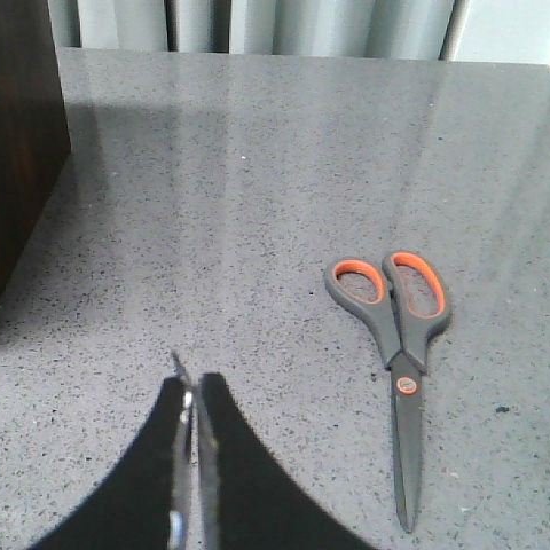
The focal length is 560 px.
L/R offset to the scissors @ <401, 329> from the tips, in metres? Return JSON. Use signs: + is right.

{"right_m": 0.131}

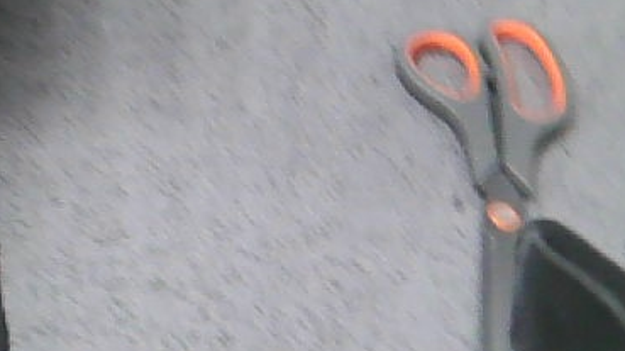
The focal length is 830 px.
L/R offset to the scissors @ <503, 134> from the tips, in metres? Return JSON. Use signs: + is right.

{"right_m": 0.106}

